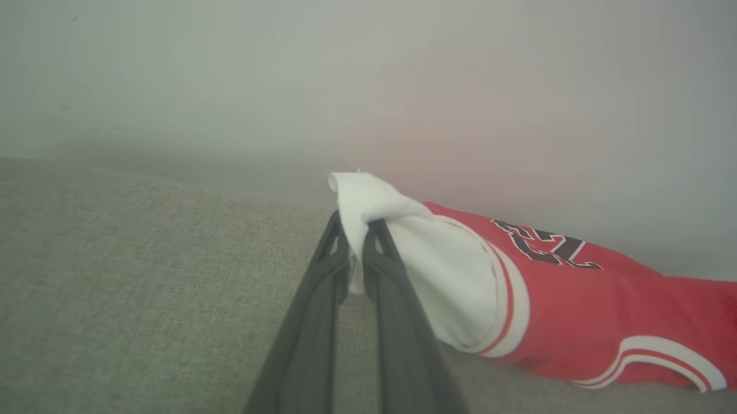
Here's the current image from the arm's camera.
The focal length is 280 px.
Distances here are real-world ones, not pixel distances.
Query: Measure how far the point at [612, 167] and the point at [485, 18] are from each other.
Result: 0.232 metres
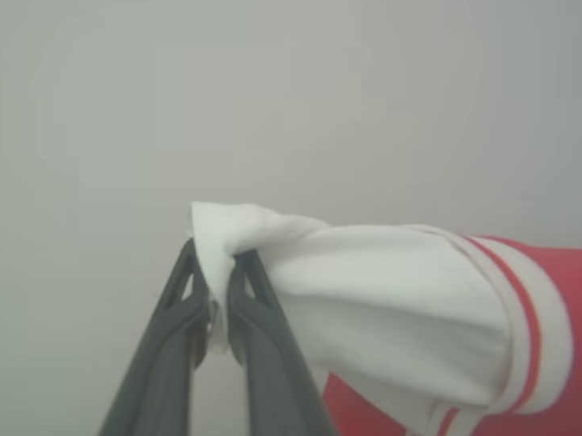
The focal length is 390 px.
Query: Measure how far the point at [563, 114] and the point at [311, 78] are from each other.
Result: 0.246 metres
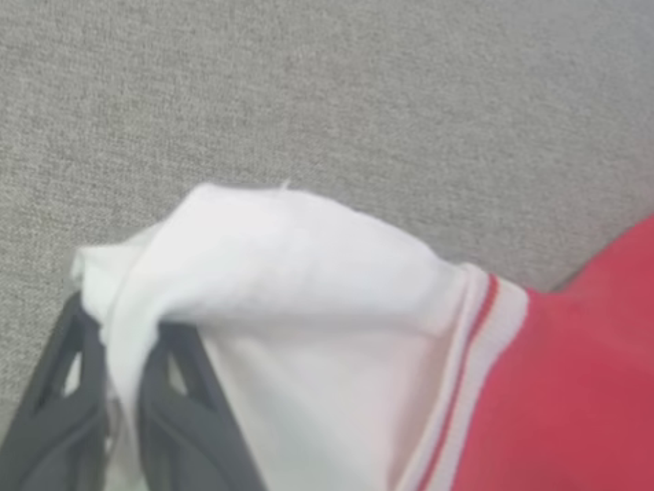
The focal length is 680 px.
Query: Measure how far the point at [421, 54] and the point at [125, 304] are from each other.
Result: 0.220 metres
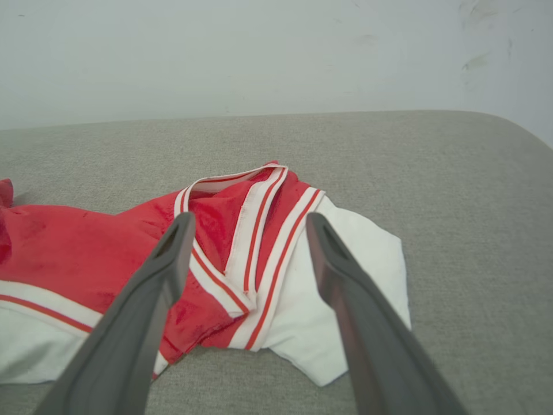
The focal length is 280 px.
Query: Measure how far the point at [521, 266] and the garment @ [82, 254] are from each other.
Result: 0.335 metres
